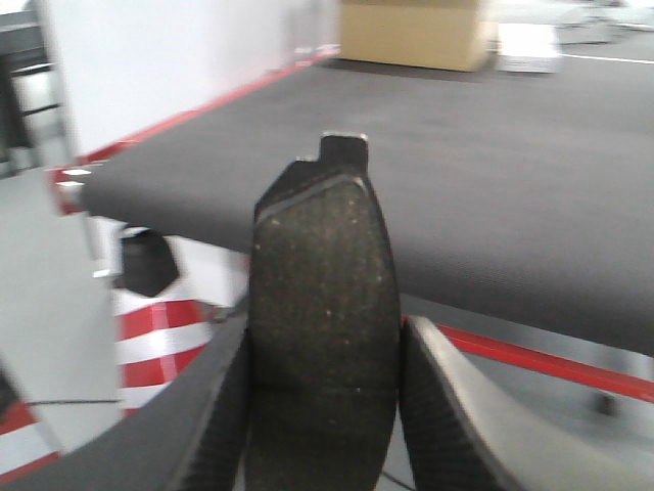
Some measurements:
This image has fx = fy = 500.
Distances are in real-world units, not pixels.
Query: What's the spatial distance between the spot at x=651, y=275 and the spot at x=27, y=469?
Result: approx 99.1 cm
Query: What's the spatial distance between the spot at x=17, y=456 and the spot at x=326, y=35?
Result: approx 148.5 cm
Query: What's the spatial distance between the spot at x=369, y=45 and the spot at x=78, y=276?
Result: approx 142.1 cm
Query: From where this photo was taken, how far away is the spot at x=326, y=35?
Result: Approximately 175.5 cm.
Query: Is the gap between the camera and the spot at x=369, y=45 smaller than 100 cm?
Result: no
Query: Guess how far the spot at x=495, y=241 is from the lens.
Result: Its depth is about 67.9 cm.
